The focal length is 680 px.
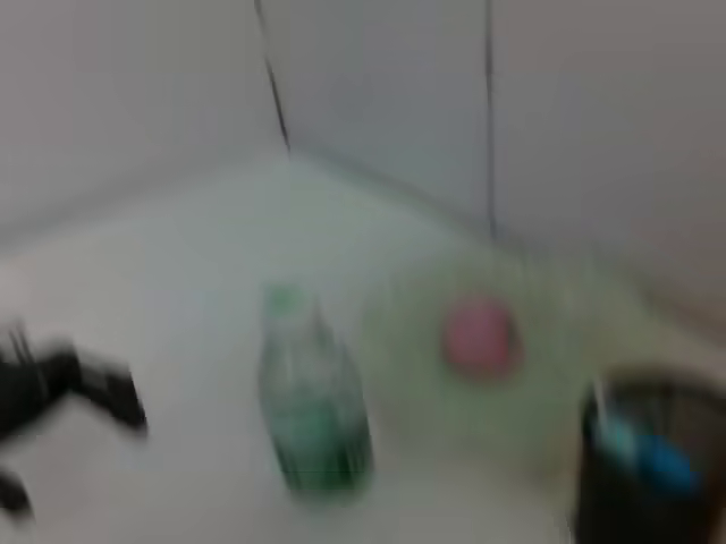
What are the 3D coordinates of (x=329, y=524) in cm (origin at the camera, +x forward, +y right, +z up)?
(44.5, -2.6, -16.1)

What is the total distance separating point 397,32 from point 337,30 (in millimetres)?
102

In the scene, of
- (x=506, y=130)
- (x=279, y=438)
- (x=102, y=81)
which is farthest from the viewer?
(x=102, y=81)

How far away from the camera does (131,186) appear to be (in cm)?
86.5

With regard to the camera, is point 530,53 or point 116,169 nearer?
point 530,53

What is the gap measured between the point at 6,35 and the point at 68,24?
64 millimetres

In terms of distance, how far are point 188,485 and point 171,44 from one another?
0.543 metres

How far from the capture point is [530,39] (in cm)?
53.9

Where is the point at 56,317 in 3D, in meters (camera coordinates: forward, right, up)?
(0.697, -0.316, -0.045)

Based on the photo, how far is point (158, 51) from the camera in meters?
0.809

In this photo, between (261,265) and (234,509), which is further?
(261,265)

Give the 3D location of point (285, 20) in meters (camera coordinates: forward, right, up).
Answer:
(0.809, -0.100, 0.296)

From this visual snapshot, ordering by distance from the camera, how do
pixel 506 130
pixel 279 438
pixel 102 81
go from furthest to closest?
pixel 102 81, pixel 506 130, pixel 279 438

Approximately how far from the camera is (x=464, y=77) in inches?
24.13

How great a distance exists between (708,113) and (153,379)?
1.556ft

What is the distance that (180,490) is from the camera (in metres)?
0.483

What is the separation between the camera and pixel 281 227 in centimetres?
81.4

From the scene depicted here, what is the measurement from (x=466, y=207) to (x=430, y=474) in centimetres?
31.3

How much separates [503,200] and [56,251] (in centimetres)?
53.3

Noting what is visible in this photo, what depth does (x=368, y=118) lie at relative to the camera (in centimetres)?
76.2

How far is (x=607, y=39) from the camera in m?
0.491

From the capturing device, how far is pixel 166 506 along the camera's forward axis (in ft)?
1.551

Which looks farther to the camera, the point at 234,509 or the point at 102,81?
the point at 102,81
